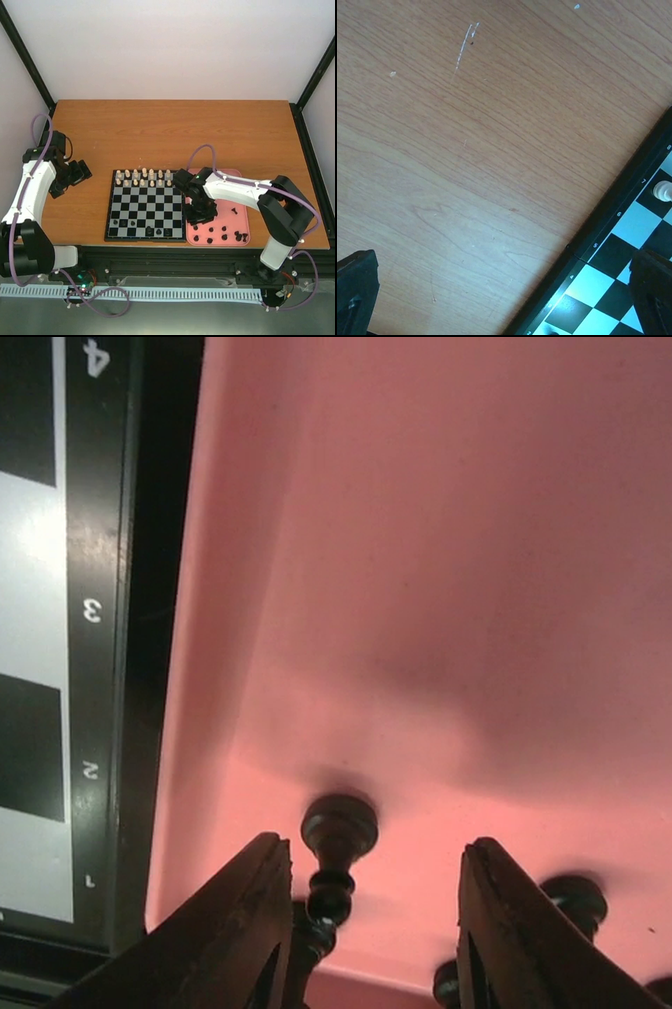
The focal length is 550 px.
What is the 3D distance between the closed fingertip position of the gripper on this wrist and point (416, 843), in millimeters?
22

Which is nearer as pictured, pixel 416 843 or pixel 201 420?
pixel 201 420

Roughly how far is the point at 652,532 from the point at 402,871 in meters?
0.09

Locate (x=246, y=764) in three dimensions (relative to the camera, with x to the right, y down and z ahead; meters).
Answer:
(-0.017, 0.018, 0.108)

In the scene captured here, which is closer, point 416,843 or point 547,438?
point 547,438

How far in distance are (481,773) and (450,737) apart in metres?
0.01

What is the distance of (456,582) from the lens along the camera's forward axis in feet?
0.27

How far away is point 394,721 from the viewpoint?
9.8cm

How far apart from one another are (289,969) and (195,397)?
0.12 metres

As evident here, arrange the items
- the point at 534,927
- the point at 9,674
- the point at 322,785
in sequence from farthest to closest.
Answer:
the point at 322,785, the point at 9,674, the point at 534,927

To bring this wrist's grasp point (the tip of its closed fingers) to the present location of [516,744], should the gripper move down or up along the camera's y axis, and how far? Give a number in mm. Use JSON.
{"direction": "up", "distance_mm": 21}

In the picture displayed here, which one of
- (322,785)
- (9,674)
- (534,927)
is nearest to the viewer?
(534,927)

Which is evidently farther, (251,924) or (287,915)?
(287,915)

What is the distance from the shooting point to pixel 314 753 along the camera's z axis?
10.4 centimetres

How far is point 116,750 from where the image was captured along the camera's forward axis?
0.09 metres

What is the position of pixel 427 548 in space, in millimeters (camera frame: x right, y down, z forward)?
(14, -18, 80)

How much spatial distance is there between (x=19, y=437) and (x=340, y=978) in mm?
141

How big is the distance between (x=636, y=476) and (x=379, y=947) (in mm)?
121

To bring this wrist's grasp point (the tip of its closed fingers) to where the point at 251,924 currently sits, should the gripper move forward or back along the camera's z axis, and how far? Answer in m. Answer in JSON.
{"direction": "back", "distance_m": 0.029}

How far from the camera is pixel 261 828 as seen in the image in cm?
11.8

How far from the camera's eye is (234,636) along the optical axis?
9.0cm

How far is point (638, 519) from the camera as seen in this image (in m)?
0.07

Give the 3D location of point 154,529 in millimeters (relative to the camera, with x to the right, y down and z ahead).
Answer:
(-23, -18, 71)

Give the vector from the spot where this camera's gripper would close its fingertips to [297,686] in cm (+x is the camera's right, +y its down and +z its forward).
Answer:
(-1.4, -3.1, 0.1)

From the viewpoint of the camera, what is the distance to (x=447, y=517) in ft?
0.25

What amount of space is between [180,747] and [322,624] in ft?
0.10

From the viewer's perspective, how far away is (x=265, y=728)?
0.10 m
